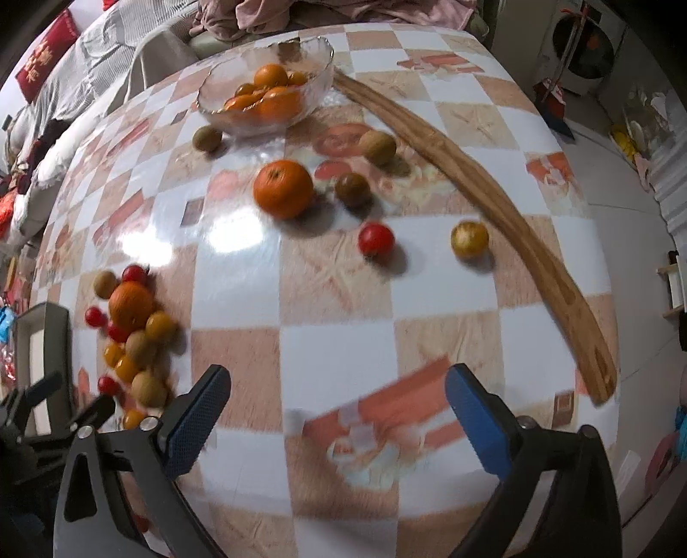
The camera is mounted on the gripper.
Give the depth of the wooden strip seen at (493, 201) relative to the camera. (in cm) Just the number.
14.1

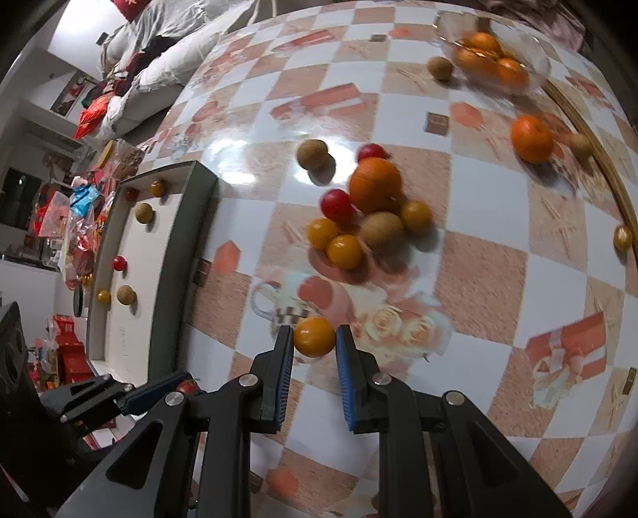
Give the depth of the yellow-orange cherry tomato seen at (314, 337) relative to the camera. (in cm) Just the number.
11.4

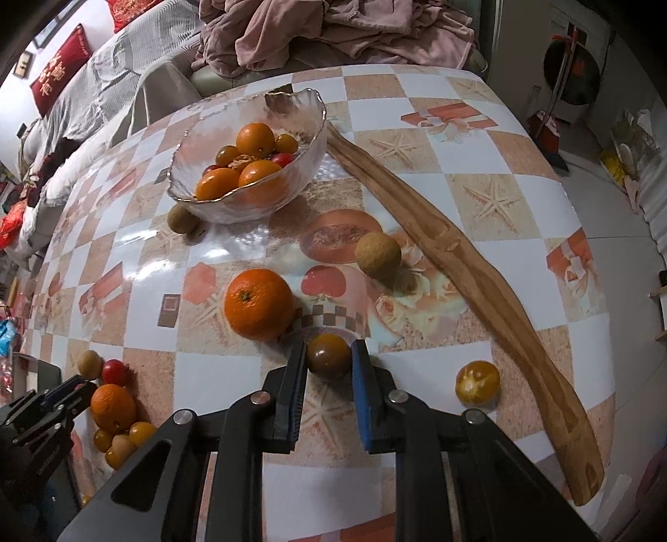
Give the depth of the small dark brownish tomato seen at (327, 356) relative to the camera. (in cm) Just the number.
10.8

